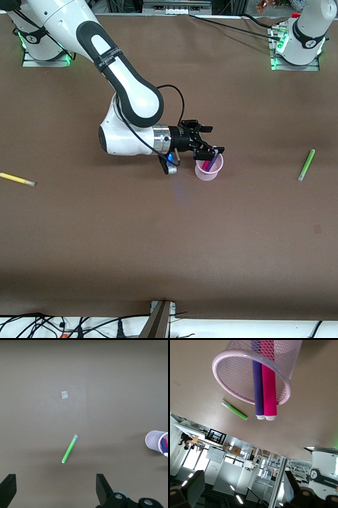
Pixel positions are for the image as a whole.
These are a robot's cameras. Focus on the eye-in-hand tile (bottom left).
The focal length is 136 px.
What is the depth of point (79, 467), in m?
0.586
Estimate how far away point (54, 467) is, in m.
0.590
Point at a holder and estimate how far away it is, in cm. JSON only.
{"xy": [156, 441], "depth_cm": 48.8}
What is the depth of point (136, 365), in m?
0.553
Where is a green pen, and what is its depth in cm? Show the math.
Pixel: (69, 449)
Endpoints: (62, 463), (76, 435)
Apparent span = √((76 - 62)² + (463 - 435)²) = 31 px
Actual span ≈ 13.1 cm
Distance = focal length × actual span / apparent span = 136 × 13.1 / 31 = 57.5 cm
